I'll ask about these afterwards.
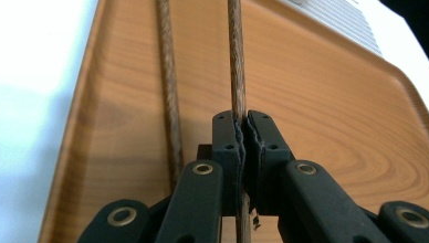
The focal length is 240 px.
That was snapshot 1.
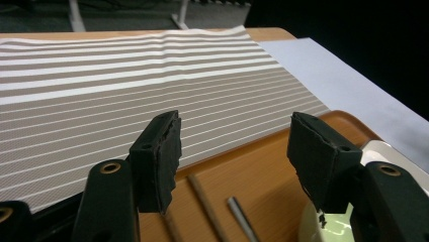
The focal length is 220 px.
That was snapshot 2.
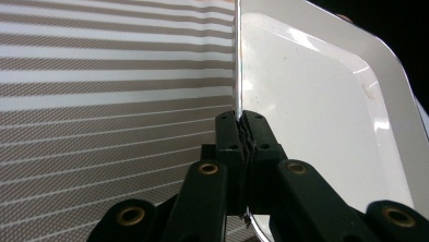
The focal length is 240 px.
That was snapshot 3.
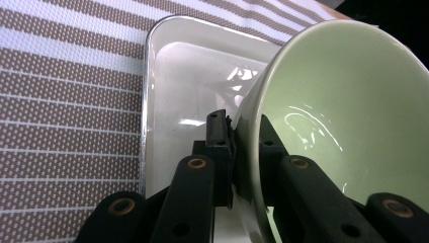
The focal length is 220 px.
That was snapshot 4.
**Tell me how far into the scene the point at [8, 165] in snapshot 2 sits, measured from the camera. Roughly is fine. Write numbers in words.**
One hundred eighty-seven millimetres

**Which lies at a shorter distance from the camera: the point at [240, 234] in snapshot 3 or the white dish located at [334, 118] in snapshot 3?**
The white dish located at [334, 118] in snapshot 3

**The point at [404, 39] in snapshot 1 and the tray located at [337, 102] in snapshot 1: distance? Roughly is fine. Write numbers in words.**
Three hundred eighty-seven millimetres

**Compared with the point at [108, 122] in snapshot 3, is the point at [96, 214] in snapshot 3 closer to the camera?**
Yes

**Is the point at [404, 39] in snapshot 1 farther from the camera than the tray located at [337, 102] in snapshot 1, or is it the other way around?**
The point at [404, 39] in snapshot 1

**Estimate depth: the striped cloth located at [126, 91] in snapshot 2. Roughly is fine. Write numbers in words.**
Two hundred eighty-four millimetres

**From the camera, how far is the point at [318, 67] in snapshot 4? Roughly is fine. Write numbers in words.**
One hundred twenty-one millimetres

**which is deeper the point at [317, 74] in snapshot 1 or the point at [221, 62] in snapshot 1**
The point at [317, 74] in snapshot 1

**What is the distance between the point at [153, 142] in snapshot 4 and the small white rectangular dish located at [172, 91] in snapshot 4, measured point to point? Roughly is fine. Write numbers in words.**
Thirty-six millimetres

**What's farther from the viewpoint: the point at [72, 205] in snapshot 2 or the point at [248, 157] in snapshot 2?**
The point at [248, 157] in snapshot 2

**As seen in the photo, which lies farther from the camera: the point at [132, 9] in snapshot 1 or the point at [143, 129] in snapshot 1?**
The point at [132, 9] in snapshot 1

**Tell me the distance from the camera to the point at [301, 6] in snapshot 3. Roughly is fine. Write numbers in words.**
One hundred seventy-five millimetres

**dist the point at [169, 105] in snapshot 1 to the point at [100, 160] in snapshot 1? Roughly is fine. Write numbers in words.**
Forty-three millimetres

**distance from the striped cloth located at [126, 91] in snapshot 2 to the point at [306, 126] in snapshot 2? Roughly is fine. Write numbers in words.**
Two hundred fifty-one millimetres

